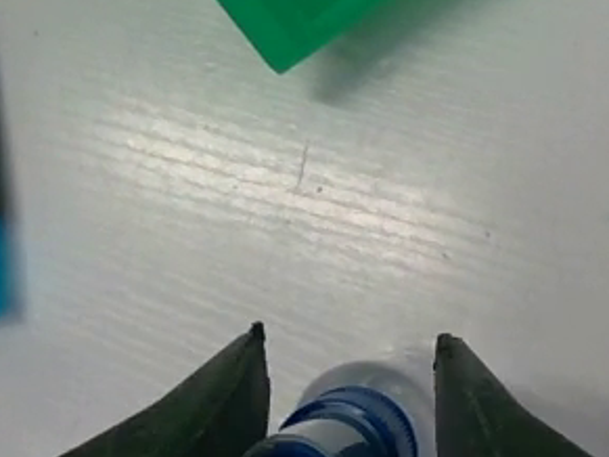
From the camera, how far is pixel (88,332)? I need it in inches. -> 10.3 inches
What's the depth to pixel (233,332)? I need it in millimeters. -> 249 millimeters
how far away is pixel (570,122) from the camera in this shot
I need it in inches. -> 9.0 inches
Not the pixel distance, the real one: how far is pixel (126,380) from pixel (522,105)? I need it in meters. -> 0.145 meters
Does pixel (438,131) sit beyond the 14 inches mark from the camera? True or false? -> false
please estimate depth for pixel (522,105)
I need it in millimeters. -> 232 millimeters
